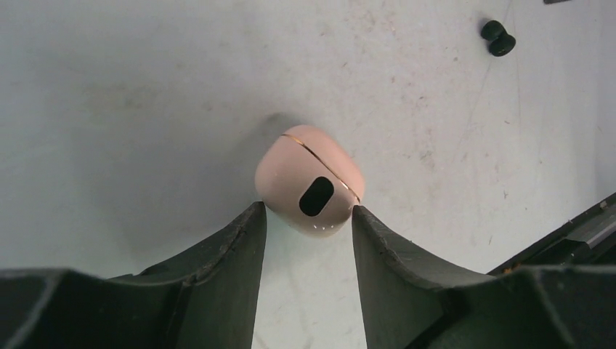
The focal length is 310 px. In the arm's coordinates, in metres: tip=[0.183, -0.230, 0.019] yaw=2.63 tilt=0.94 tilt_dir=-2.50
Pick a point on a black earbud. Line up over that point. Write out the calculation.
Black earbud: pixel (497, 38)
Spot straight below the gripper: (305, 212)
Error right in the image ≈ 0.161 m
Error up in the image ≈ 0.112 m
Image right, in the arm's axes = (cos(yaw), sin(yaw)) = (cos(2.63), sin(2.63)) = (-0.872, 0.490)
Image up, in the arm's axes = (-sin(yaw), cos(yaw)) = (-0.490, -0.872)
Move = error right × image right + error up × image up = 0.161 × (-0.872, 0.490) + 0.112 × (-0.490, -0.872) = (-0.195, -0.019) m
Target = tip + move = (0.183, -0.230) + (-0.195, -0.019) = (-0.012, -0.249) m
Length of the move = √((-0.195)² + (-0.019)²) = 0.196 m
Lined up before the move (within 0.02 m)? 0.196 ≥ 0.02, so no
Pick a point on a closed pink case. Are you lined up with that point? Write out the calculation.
Closed pink case: pixel (310, 181)
Spot straight below the gripper: (305, 212)
Error right in the image ≈ -0.002 m
Error up in the image ≈ 0.015 m
Image right, in the arm's axes = (cos(yaw), sin(yaw)) = (cos(2.63), sin(2.63)) = (-0.872, 0.490)
Image up, in the arm's axes = (-sin(yaw), cos(yaw)) = (-0.490, -0.872)
Move = error right × image right + error up × image up = -0.002 × (-0.872, 0.490) + 0.015 × (-0.490, -0.872) = (-0.006, -0.014) m
Target = tip + move = (0.183, -0.230) + (-0.006, -0.014) = (0.177, -0.244) m
Length of the move = √((-0.006)² + (-0.014)²) = 0.015 m
Lined up (within 0.02 m)? 0.015 < 0.02, so yes
